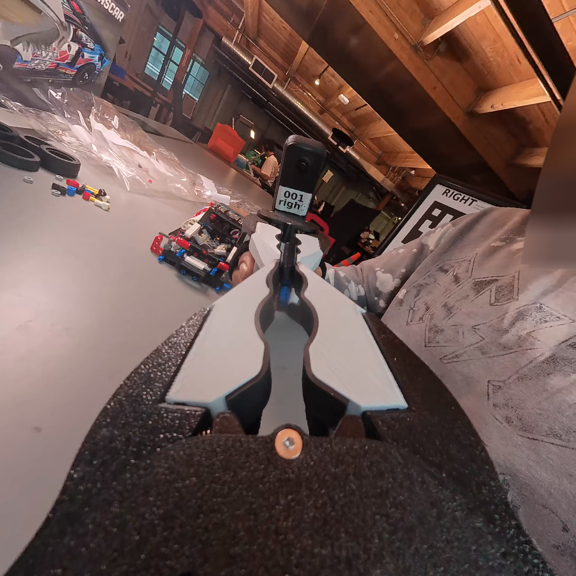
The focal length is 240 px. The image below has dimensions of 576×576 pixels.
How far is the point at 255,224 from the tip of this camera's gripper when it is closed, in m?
0.099

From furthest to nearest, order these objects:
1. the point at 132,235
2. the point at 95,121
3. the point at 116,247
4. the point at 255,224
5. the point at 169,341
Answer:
the point at 95,121 → the point at 132,235 → the point at 116,247 → the point at 255,224 → the point at 169,341

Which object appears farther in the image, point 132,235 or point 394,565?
point 132,235

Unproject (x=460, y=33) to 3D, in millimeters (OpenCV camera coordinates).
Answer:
(2092, -3084, 2928)

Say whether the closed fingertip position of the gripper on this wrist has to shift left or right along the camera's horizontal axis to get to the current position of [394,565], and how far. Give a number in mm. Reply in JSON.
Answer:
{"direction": "right", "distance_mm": 17}

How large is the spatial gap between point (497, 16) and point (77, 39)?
4100 mm

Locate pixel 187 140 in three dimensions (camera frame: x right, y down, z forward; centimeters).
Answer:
(-60.0, -88.4, 144.9)

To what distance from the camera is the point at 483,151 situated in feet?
12.444

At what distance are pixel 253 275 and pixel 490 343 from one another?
0.906 ft

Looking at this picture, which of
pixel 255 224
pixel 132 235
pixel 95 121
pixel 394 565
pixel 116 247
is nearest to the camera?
pixel 394 565

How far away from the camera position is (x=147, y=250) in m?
0.314

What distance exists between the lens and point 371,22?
3.016 metres

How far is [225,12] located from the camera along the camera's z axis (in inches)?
187.72

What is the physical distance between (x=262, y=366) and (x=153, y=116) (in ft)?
17.409

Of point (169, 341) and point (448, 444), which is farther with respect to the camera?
point (169, 341)

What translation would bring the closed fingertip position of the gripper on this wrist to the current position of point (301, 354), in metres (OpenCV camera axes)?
(0.019, 0.105, 0.177)

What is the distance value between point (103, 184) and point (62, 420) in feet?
1.293

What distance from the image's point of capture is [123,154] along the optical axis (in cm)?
46.8

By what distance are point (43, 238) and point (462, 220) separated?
548mm

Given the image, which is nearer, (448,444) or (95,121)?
(448,444)

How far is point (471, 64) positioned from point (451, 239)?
14.987 feet

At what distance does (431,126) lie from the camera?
379.6cm

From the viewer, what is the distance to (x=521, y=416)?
0.681 ft

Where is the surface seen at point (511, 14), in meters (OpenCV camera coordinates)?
(1.860, -2.274, 2.009)

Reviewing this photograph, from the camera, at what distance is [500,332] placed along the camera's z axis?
0.253 meters

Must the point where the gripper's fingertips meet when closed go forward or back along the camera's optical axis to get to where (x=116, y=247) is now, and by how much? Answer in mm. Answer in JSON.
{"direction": "forward", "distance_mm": 129}

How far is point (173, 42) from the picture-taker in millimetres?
4051
